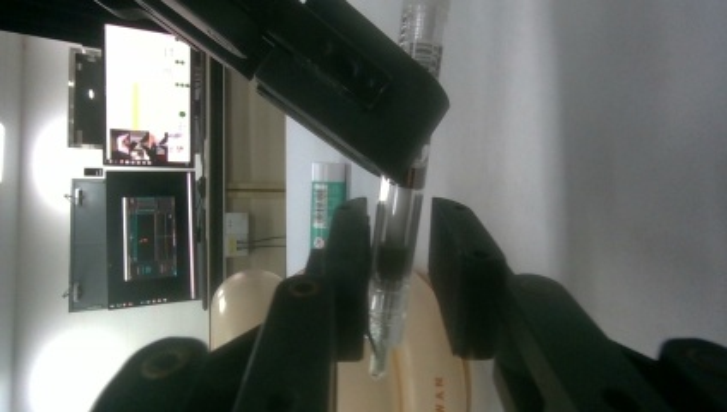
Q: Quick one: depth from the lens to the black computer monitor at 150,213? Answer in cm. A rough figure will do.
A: 175 cm
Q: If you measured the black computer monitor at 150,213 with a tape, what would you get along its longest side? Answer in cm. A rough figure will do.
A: 63 cm
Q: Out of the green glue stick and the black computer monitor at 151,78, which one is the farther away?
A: the black computer monitor
